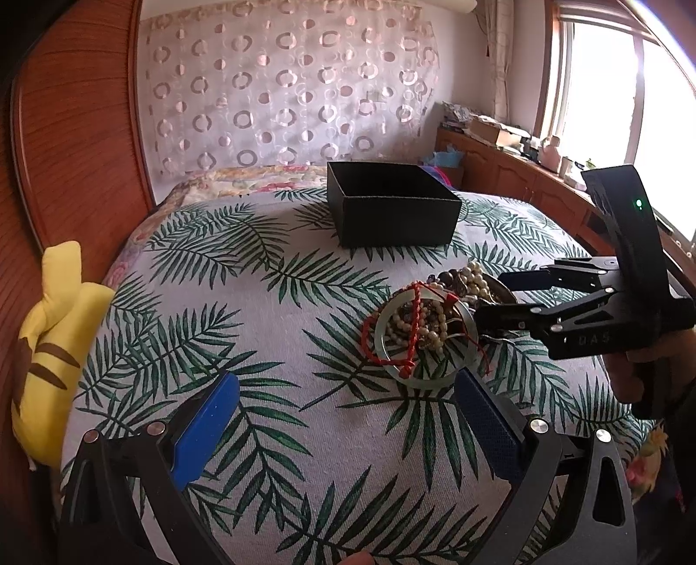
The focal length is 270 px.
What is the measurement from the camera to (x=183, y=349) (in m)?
0.169

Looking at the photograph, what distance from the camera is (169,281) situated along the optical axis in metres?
0.221

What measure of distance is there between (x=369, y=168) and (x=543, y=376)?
1.024 ft

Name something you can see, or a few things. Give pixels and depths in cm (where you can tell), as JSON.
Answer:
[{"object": "yellow plush toy", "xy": [52, 348]}, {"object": "cluttered wooden cabinet", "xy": [500, 161], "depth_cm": 137.9}, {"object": "jade bangle", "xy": [417, 343]}, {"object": "patterned curtain", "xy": [282, 87], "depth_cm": 147.1}, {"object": "wooden wall panel", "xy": [74, 131]}]

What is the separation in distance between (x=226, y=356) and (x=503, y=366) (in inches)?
7.96

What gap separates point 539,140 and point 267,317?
2.123m

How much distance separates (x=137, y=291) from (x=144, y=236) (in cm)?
69.5

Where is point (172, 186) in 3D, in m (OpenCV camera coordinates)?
(-1.443, -0.897, 1.720)

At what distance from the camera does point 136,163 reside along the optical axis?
80.4 centimetres

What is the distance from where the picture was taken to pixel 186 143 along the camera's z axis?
5.051ft

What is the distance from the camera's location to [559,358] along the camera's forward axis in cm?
11.9

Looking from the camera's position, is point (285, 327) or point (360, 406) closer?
point (360, 406)

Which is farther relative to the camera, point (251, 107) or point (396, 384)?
point (251, 107)

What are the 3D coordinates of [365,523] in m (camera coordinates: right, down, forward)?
(0.009, 0.116, 0.100)

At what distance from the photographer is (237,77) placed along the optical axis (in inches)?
51.93

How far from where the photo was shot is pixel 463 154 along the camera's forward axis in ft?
5.566

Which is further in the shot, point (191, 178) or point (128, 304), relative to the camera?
point (191, 178)

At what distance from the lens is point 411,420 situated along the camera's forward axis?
145mm
